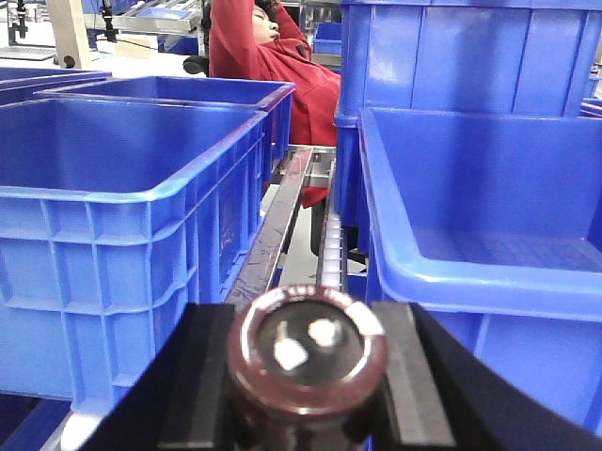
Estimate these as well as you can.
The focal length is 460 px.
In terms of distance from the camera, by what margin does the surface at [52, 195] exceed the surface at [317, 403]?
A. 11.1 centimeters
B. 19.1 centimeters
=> B
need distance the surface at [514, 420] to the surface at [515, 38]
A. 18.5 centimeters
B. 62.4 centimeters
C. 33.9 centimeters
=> B
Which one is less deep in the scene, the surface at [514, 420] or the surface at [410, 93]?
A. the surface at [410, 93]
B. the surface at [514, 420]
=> B
